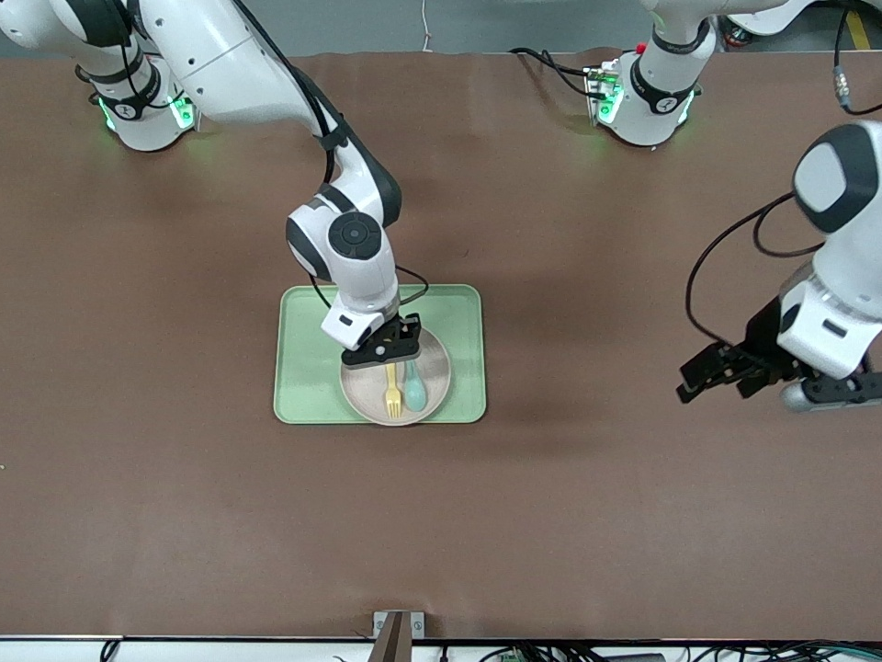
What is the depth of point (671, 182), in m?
1.252
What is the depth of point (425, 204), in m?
1.240
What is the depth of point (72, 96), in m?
1.362
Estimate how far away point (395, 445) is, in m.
1.072
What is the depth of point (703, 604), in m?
0.971
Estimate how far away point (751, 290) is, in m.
1.164
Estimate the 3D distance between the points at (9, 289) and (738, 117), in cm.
155.3
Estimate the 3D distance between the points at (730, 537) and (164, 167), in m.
1.285
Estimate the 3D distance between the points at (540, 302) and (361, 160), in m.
0.492
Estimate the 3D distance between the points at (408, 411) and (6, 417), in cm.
72.8
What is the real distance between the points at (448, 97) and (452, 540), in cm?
92.2
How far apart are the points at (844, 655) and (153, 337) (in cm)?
127.7
